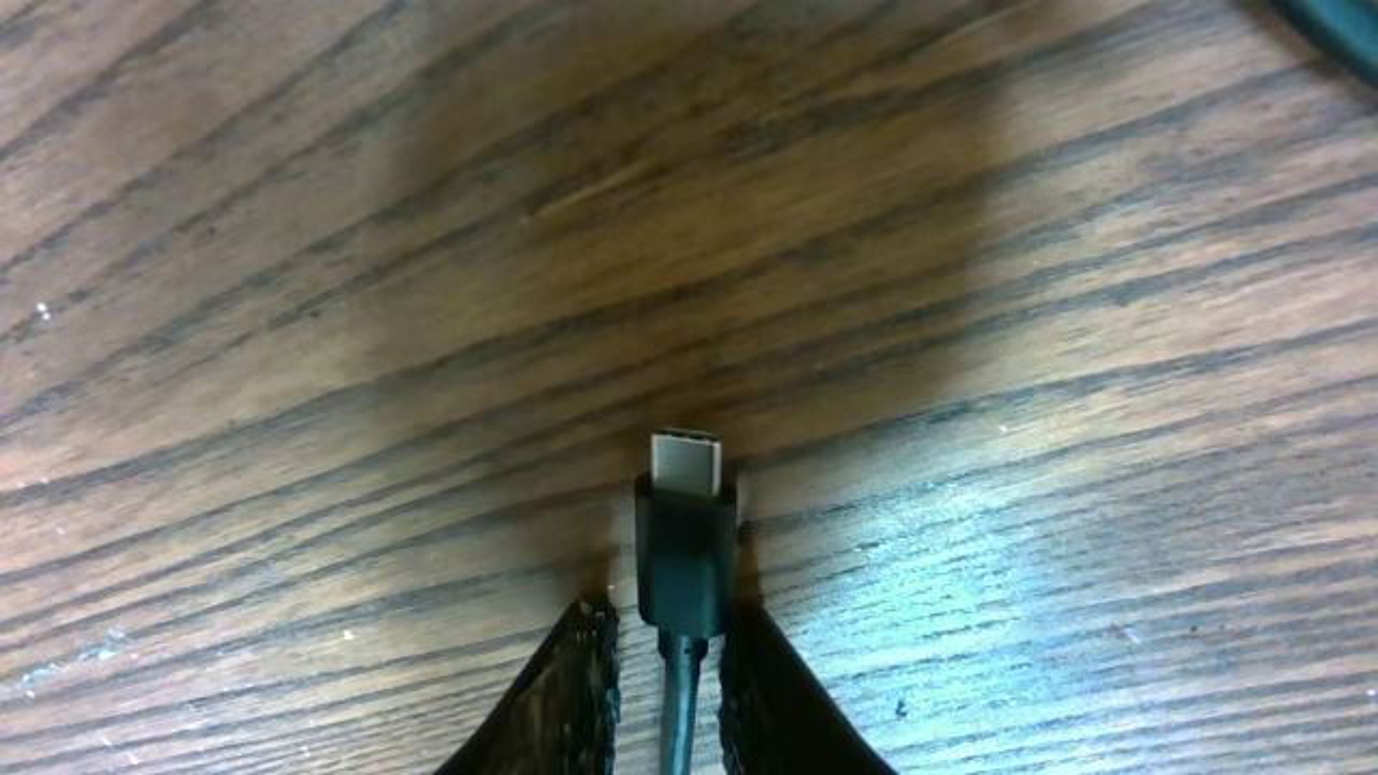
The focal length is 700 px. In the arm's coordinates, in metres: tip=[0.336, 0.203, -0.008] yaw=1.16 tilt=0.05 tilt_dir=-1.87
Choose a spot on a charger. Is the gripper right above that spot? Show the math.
Charger: pixel (685, 528)
Spot straight below the gripper: (681, 641)
Error right in the image: about 0.001 m
Error up in the image: about 0.021 m
Image right, in the arm's axes = (cos(yaw), sin(yaw)) = (cos(1.16), sin(1.16)) = (0.399, 0.917)
Image up, in the arm's axes = (-sin(yaw), cos(yaw)) = (-0.917, 0.399)
Move = error right * image right + error up * image up = 0.001 * (0.399, 0.917) + 0.021 * (-0.917, 0.399) = (-0.019, 0.009) m
Goal = tip + move = (0.336, 0.203) + (-0.019, 0.009) = (0.317, 0.212) m
Length of the move = sqrt((-0.019)^2 + 0.009^2) = 0.021 m
Lined up (within 0.02 m)? 0.021 >= 0.02, so no
